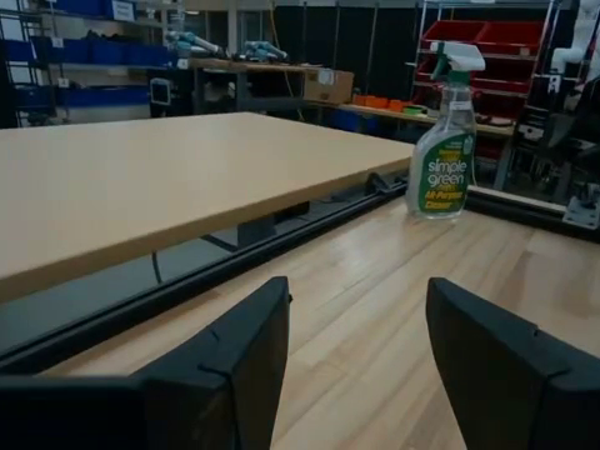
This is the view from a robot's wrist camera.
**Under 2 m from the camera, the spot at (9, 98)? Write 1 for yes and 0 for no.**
0

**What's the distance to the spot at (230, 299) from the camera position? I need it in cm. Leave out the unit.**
42.9

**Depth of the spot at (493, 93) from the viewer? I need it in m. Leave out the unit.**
3.474

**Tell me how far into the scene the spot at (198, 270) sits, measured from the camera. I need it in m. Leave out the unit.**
0.438

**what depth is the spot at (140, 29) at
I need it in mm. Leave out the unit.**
5025

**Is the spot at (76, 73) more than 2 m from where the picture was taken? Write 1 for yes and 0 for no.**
1

